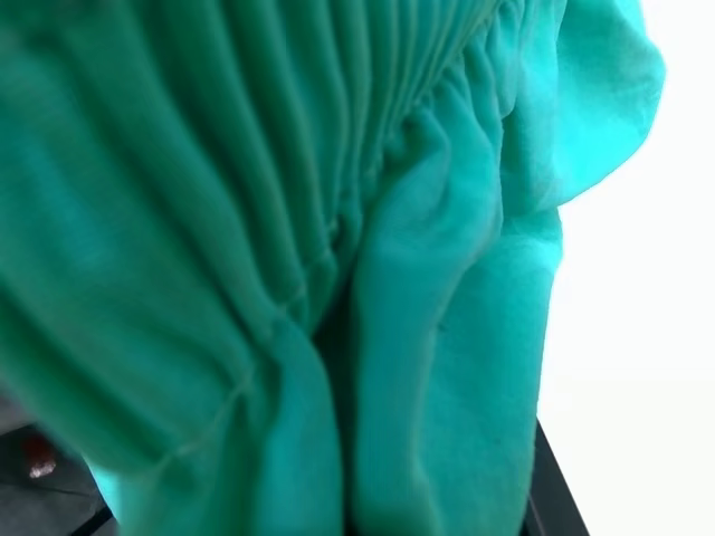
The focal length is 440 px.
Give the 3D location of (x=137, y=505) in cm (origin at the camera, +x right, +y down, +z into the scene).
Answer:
(-3.3, 3.6, 6.7)

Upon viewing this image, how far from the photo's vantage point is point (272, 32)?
6.3 cm

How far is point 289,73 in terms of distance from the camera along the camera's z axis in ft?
0.220

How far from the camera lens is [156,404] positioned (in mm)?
62

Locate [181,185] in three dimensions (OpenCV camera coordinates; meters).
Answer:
(-0.023, -0.011, 0.060)

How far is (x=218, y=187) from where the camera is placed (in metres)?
0.063

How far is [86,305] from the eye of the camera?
0.186ft

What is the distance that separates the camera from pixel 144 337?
2.39 inches

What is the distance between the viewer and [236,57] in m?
0.062

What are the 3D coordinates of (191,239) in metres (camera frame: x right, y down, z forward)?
(-0.023, -0.004, 0.062)

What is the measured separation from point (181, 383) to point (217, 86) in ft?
0.139

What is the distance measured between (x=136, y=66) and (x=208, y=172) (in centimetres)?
1.5

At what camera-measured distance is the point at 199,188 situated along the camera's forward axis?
61 millimetres

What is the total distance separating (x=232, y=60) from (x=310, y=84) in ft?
0.045

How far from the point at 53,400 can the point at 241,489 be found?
30mm

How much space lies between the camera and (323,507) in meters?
0.069
